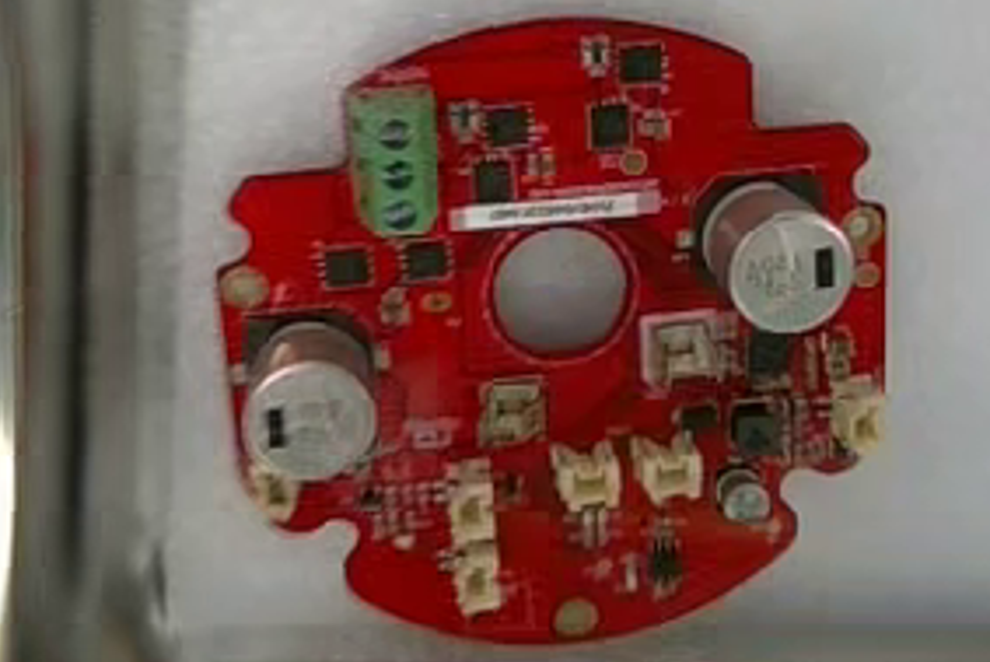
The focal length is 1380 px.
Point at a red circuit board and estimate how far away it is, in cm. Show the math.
Position in the image: (467, 443)
Edges: (225, 332), (883, 332)
Size in pixels = 883 − 225 = 658 px
Real size ≈ 9.1 cm
Distance from the camera = focal length × real size / size in pixels = 1380 × 9.1 / 658 = 19.1 cm
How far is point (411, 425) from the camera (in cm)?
18.8
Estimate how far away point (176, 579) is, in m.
0.204
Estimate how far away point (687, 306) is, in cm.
18.9
